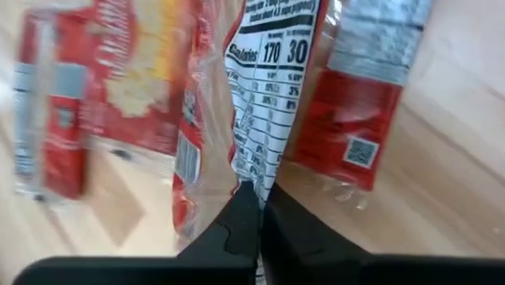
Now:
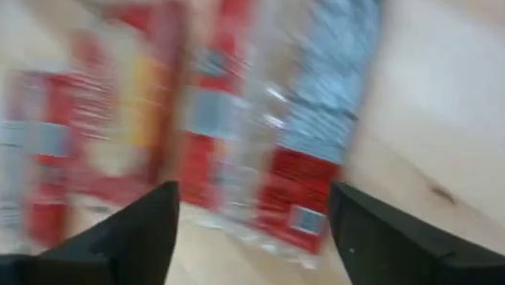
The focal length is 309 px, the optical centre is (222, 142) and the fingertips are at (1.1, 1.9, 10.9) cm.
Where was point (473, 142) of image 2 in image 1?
out of view
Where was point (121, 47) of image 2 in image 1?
out of view
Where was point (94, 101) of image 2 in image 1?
[113, 36]
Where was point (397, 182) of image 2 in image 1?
[473, 104]
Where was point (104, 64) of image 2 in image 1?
out of view
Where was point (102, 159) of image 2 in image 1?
[122, 98]
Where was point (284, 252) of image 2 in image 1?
[333, 188]
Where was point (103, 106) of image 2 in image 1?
[124, 40]
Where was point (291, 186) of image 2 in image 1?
[344, 114]
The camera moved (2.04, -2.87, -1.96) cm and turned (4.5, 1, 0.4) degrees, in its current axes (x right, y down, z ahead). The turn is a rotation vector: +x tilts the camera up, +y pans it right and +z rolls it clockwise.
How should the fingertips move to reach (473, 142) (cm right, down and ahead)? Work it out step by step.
Same point in image 1: out of view, so can't triangulate
Depth by eye ≈ 14.4 cm
Right of the camera = (x − centre x) × depth ÷ focal length = (473 − 222) × 14.4 ÷ 309 = 11.7 cm
Down from the camera = (y − centre y) × depth ÷ focal length = (142 − 142) × 14.4 ÷ 309 = 0.0 cm
From the fingertips = (right, down, depth) − fingertips = (11.7, 0.0, 14.4) − (1.1, 1.9, 10.9) = (10.6, -1.9, 3.5) cm
Would closing now pinch that exact spot? no
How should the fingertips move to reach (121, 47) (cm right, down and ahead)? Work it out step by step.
Same point in image 1: out of view, so can't triangulate
Depth by eye ≈ 24.9 cm
Right of the camera = (x − centre x) × depth ÷ focal length = (121 − 222) × 24.9 ÷ 309 = -8.1 cm
Down from the camera = (y − centre y) × depth ÷ focal length = (47 − 142) × 24.9 ÷ 309 = -7.7 cm
From the fingertips = (right, down, depth) − fingertips = (-8.1, -7.7, 24.9) − (1.1, 1.9, 10.9) = (-9.2, -9.6, 14.0) cm
Would closing now pinch that exact spot? no
